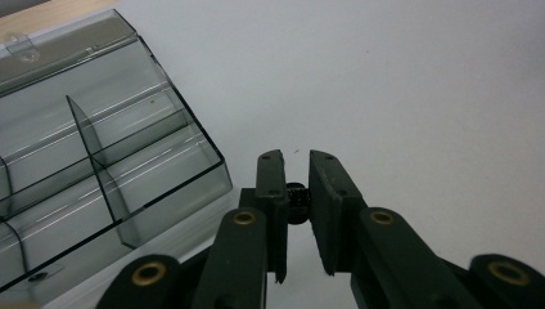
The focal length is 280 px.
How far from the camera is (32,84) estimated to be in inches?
7.22

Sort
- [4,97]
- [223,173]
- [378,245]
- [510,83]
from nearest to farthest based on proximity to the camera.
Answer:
[378,245], [223,173], [4,97], [510,83]

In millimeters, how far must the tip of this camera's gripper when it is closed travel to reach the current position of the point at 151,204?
68

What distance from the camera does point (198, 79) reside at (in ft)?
0.756

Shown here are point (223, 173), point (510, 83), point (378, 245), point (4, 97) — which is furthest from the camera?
point (510, 83)

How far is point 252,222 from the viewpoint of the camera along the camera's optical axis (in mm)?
69

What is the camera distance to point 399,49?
0.245 metres

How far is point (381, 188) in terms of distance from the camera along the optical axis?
0.175 m

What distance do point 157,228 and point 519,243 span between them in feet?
0.664

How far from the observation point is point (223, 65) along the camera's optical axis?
238 millimetres

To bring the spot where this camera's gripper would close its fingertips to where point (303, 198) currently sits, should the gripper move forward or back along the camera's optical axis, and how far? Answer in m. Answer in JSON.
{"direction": "back", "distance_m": 0.019}

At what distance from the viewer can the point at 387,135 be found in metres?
0.196

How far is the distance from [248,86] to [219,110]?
3.2cm

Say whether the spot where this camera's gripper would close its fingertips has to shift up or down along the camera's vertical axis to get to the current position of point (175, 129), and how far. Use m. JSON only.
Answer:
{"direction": "up", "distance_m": 0.025}

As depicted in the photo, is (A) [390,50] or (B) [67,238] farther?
(A) [390,50]

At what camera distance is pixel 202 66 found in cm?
23.8

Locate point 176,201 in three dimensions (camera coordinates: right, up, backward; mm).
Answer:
(-48, -23, -139)

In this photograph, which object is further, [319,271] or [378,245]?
[319,271]

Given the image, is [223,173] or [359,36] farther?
[359,36]

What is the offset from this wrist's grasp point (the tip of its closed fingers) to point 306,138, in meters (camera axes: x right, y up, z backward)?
(0.014, 0.019, -0.083)

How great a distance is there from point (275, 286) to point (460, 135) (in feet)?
0.532

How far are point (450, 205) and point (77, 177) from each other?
229 millimetres

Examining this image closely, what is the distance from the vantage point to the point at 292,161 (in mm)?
187

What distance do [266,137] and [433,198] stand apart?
0.374 ft

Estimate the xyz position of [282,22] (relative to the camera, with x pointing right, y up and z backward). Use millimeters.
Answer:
(9, 127, -268)

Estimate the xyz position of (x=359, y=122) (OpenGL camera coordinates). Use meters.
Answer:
(0.063, 0.023, -0.203)

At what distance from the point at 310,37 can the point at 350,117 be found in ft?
0.316
